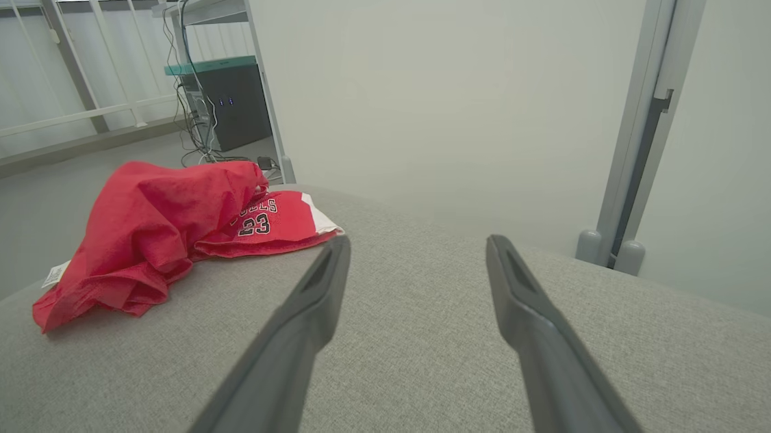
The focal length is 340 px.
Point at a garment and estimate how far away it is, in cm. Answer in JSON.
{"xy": [173, 216], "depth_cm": 33.0}
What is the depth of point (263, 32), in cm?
96.4
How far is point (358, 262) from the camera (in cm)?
37.1
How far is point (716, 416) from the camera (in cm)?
20.4
